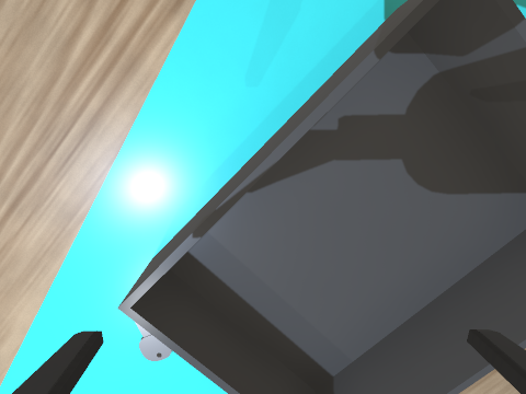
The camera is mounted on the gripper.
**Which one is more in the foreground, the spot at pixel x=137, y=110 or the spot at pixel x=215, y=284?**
The spot at pixel x=137, y=110.

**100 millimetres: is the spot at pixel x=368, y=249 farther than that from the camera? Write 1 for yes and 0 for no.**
1

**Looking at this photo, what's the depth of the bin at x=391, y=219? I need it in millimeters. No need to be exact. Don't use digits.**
One hundred eighty-six millimetres.

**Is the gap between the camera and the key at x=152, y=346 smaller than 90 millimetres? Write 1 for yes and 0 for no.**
0

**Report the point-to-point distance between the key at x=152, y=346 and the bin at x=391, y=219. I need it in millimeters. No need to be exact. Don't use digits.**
One hundred ninety-one millimetres.

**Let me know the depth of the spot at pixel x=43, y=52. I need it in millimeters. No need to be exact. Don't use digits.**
One hundred forty-nine millimetres.

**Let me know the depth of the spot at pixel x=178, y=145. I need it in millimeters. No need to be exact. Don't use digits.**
One hundred sixty-seven millimetres.

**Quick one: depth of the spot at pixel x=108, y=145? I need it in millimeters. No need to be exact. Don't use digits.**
One hundred sixty-four millimetres.

